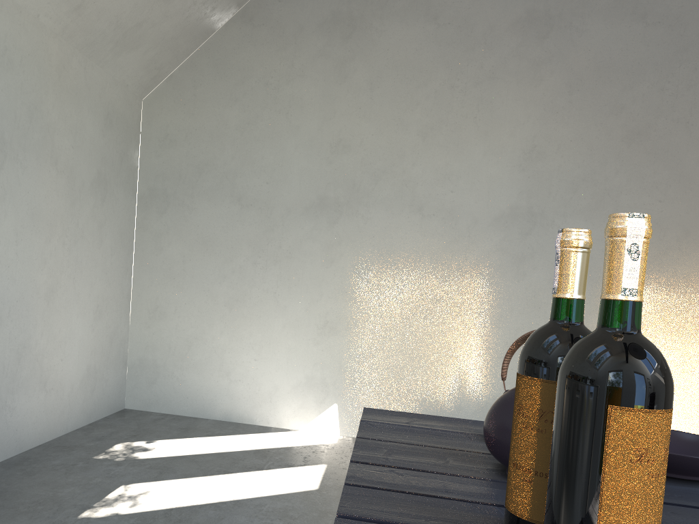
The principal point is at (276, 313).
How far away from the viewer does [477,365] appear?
13.5 feet

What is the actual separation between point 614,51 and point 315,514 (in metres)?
3.50

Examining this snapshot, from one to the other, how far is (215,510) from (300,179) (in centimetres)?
248

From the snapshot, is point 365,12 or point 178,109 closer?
point 365,12

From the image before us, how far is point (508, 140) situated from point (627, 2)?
3.65ft

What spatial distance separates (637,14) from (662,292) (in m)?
1.79

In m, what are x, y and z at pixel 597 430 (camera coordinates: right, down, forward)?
(0.27, 0.10, 0.50)

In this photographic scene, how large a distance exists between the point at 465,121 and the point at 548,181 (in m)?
0.68

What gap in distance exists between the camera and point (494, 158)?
13.3 feet

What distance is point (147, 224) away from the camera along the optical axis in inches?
179

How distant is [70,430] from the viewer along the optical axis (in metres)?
3.84

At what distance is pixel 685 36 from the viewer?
379 centimetres

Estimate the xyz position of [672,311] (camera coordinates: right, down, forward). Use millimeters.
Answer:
(2562, -9, 3860)

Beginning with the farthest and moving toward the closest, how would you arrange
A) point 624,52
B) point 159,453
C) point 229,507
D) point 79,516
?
point 624,52, point 159,453, point 229,507, point 79,516

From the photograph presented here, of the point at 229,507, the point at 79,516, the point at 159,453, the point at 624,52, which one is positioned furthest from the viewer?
the point at 624,52

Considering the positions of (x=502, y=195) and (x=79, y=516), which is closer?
(x=79, y=516)

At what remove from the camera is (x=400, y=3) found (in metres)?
4.12

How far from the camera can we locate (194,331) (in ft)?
14.7

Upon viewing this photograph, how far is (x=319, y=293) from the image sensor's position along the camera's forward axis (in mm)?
4302

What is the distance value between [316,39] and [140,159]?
5.13ft

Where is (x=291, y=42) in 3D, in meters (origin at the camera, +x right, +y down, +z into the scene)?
(0.14, -1.94, 4.28)

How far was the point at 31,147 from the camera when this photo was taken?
3217mm
